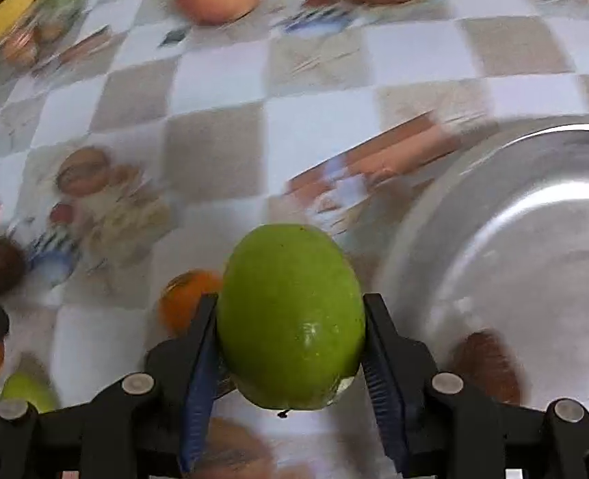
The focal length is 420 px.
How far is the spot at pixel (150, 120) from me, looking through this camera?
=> 259 mm
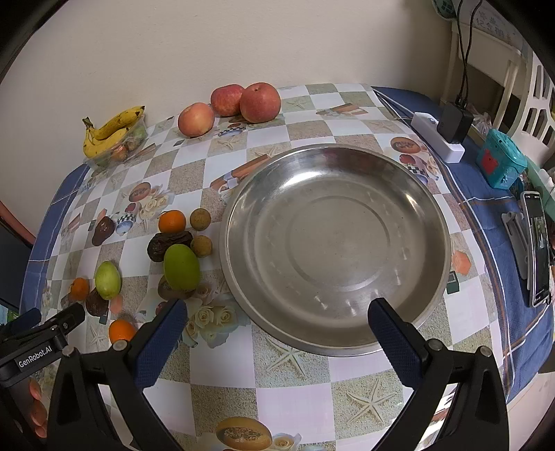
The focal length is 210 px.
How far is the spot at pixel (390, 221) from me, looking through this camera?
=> 216 mm
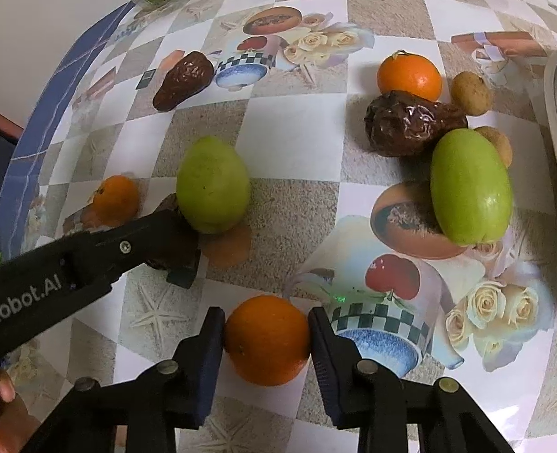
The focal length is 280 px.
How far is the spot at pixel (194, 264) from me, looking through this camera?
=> 154 mm
